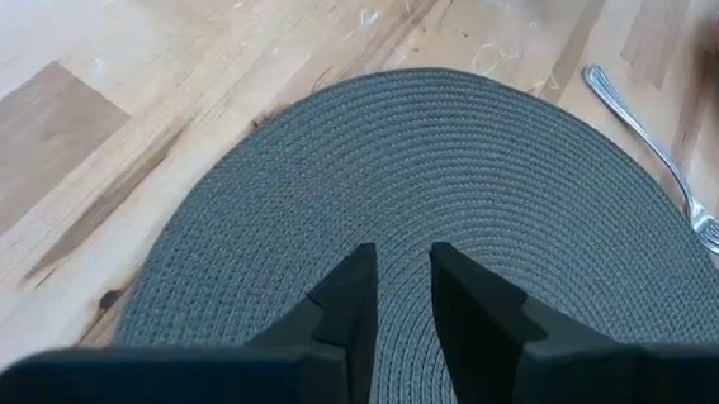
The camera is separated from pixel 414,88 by 0.234m.
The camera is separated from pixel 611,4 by 0.311m.
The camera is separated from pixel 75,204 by 0.173m.
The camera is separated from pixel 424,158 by 0.224m.
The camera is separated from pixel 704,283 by 0.255m.
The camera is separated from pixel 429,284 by 0.206m.
